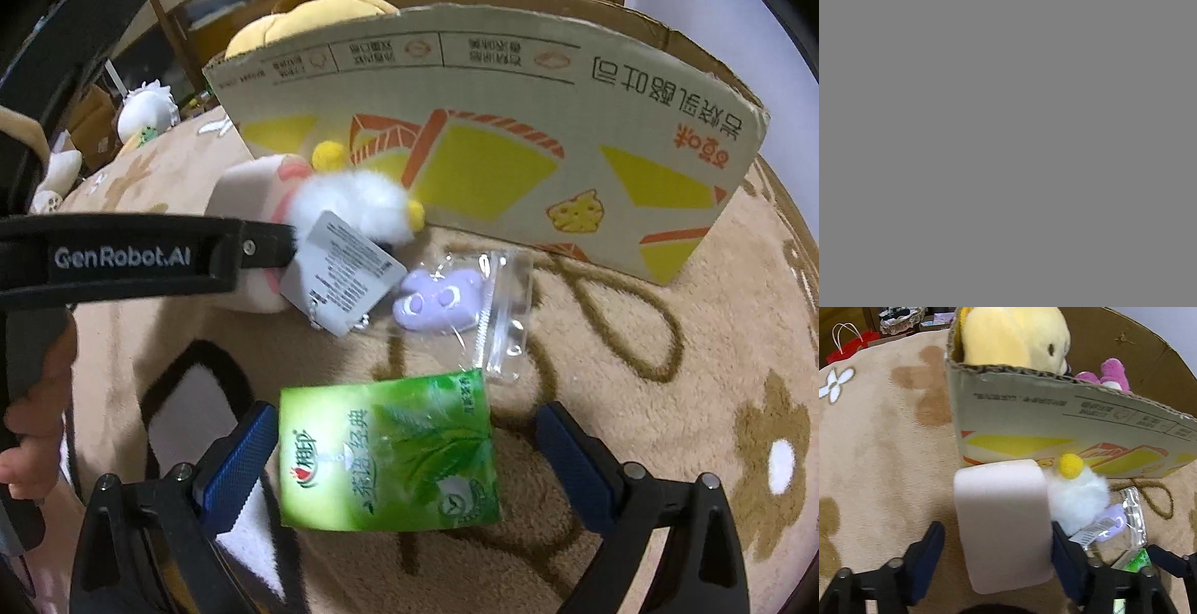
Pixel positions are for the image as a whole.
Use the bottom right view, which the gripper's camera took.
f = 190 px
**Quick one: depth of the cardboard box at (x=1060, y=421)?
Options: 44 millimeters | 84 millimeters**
84 millimeters

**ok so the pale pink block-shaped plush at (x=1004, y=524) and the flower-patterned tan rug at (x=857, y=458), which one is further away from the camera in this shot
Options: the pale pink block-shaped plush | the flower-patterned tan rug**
the flower-patterned tan rug

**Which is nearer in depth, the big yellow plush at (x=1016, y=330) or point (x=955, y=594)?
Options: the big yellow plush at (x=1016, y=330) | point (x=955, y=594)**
the big yellow plush at (x=1016, y=330)

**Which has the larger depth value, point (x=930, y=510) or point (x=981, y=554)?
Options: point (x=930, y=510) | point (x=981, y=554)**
point (x=930, y=510)

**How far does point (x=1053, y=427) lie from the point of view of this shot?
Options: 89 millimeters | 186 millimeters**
89 millimeters

